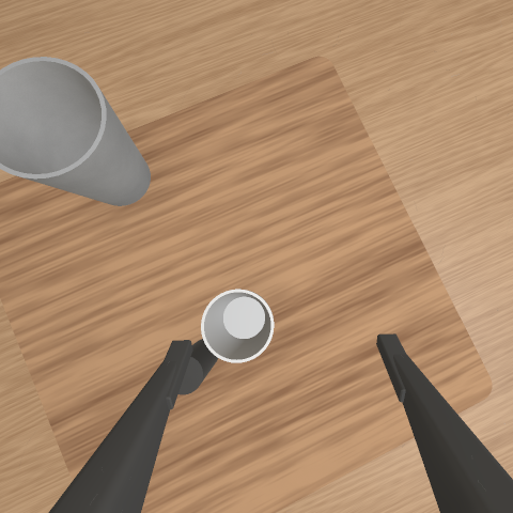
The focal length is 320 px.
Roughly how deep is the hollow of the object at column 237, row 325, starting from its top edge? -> about 2.6 inches
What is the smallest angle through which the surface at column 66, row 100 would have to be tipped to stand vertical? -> about 6 deg
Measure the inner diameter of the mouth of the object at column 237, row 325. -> about 1.9 inches
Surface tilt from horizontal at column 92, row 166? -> about 84 deg
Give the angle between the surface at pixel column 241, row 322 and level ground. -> about 0 deg
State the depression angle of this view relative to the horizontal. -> about 84 deg
